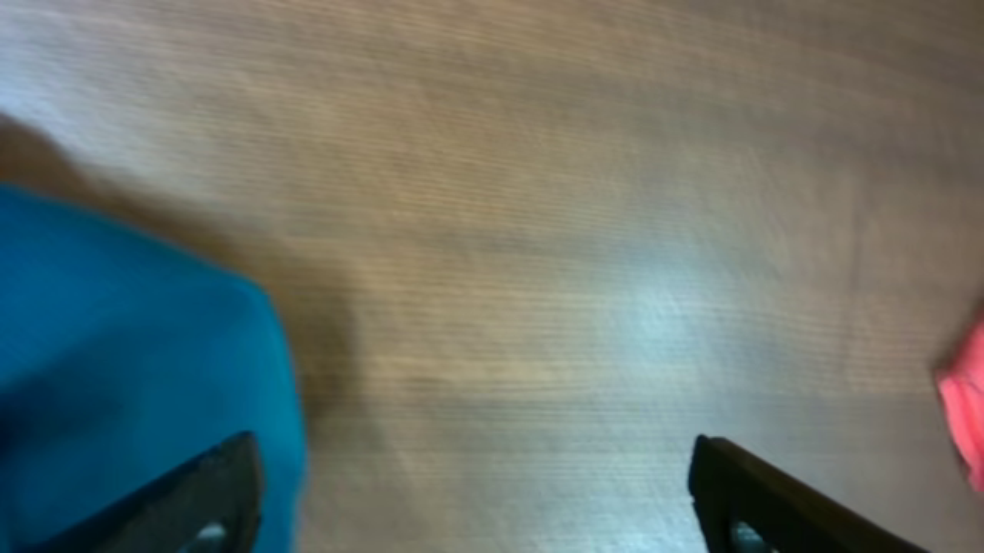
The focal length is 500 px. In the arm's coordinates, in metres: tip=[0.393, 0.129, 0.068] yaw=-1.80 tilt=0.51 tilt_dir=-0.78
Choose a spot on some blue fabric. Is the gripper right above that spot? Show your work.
Blue fabric: at (145, 360)
Spot straight below the gripper: (423, 376)
Offset right in the image ≈ -0.081 m
Offset up in the image ≈ 0.010 m
Image right, in the arm's axes = (cos(yaw), sin(yaw)) = (cos(-1.80), sin(-1.80)) = (-0.227, -0.974)
Image up, in the arm's axes = (-sin(yaw), cos(yaw)) = (0.974, -0.227)
Move = offset right × image right + offset up × image up = -0.081 × (-0.227, -0.974) + 0.010 × (0.974, -0.227) = (0.028, 0.077) m
Goal = tip + move = (0.393, 0.129) + (0.028, 0.077) = (0.421, 0.206) m
Length of the move = √(0.028² + 0.077²) = 0.082 m
Lined up (within 0.02 m)? 0.082 ≥ 0.02, so no
